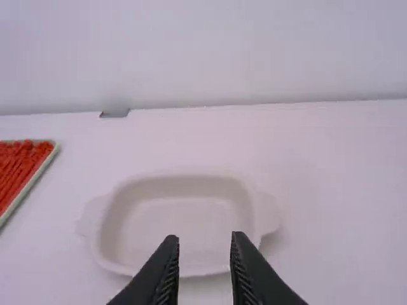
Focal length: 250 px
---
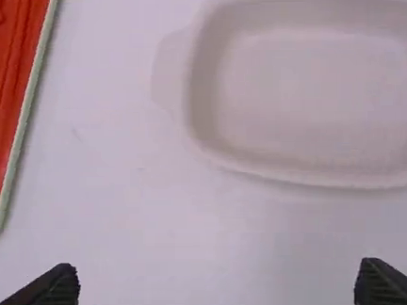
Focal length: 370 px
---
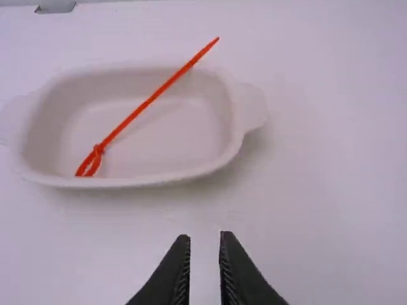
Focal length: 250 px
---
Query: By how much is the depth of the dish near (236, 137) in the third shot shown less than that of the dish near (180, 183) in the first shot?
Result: 157mm
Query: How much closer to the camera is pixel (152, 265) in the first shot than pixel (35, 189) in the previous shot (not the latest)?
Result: 276mm
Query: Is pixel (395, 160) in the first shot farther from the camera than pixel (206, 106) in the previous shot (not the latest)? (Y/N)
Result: Y
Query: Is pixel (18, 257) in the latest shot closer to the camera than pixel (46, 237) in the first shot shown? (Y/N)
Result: Y
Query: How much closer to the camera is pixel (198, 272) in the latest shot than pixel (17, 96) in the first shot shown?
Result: 405mm
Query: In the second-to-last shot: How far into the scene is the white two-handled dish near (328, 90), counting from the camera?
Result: 287mm
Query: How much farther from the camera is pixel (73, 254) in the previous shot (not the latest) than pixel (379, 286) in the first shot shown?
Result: 59mm
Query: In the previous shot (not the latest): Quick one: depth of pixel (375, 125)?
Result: 273mm
